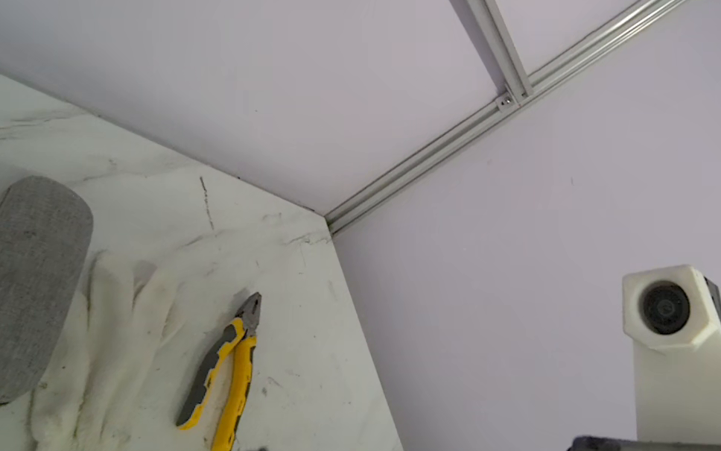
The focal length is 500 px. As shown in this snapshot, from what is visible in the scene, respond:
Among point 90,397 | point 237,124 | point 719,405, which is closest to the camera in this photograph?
point 719,405

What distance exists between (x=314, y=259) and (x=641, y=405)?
1.937 ft

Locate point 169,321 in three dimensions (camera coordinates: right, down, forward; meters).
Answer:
(-0.159, 0.076, 0.463)

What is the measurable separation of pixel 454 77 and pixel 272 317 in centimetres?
39.5

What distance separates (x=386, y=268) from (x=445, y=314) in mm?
129

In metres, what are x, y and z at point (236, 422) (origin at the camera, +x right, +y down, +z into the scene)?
(-0.105, 0.161, 0.472)

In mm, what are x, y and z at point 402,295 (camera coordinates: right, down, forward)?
(74, 107, 839)

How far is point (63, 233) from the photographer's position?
39.1 centimetres

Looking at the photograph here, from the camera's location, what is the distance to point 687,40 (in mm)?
686

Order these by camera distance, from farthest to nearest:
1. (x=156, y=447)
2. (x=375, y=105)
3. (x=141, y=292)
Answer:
(x=375, y=105) → (x=141, y=292) → (x=156, y=447)

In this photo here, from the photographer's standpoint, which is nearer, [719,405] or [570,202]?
[719,405]

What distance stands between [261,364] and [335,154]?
325mm

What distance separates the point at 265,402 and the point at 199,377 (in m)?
0.090

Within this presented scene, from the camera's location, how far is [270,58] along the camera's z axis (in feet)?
1.894

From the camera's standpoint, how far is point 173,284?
0.492m

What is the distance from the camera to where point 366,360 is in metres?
0.746

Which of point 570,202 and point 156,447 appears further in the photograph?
point 570,202

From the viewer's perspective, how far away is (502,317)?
74.9cm

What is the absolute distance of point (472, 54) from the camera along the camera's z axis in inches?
26.91

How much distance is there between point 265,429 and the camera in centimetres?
51.7

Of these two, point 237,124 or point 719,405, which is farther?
point 237,124

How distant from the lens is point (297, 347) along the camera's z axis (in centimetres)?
62.6

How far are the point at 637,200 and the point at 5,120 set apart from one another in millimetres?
728
